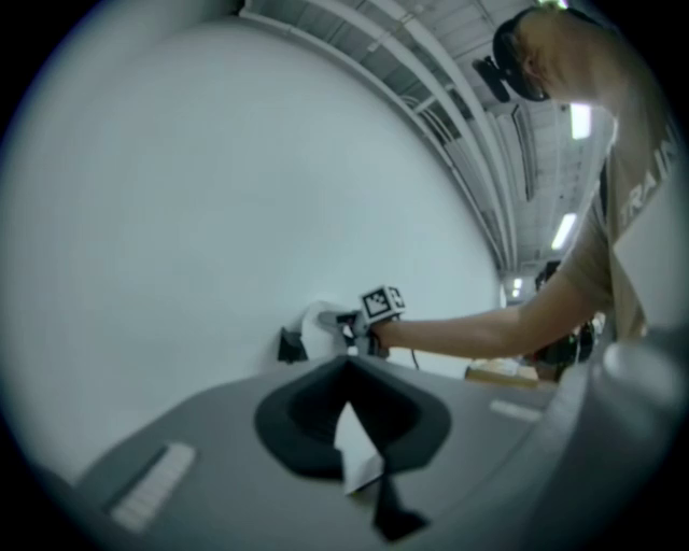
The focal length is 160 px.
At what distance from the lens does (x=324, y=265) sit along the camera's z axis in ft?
1.58

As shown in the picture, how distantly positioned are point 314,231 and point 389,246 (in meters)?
0.34

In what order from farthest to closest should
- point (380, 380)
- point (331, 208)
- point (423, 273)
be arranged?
point (423, 273)
point (331, 208)
point (380, 380)

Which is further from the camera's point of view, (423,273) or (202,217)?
(423,273)

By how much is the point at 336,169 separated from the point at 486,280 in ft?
8.89

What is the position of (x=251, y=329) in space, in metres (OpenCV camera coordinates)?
(-0.230, 0.134, 0.353)

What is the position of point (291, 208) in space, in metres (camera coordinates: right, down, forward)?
(-0.153, -0.189, 0.427)

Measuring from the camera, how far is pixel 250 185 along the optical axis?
1.181 ft

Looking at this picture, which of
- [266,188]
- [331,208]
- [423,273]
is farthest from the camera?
[423,273]

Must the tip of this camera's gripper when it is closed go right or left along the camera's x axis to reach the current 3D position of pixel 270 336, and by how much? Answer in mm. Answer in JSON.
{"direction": "left", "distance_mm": 199}

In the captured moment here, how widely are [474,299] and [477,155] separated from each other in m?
1.45

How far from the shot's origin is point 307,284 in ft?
1.47

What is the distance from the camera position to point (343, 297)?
0.52 m

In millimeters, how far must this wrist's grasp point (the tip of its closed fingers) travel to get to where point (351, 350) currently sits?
460

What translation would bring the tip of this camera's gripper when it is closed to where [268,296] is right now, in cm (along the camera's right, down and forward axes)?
(-20.1, 0.0, 27.4)

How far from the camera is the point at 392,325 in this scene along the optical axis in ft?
1.04

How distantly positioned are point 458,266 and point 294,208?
133.3cm

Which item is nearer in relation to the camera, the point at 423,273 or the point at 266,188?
the point at 266,188

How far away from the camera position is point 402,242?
2.364ft

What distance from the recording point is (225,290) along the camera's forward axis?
12.79 inches

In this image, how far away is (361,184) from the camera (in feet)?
1.94

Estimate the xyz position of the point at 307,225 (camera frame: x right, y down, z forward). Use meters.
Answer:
(-0.111, -0.145, 0.454)

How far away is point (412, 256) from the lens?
0.77 m

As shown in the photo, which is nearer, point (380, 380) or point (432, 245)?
point (380, 380)

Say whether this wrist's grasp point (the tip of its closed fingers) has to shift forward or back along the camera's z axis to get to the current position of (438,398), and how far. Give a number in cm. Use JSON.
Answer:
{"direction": "back", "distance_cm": 6.3}

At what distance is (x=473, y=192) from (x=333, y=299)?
6.785ft

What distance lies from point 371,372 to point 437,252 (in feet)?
3.49
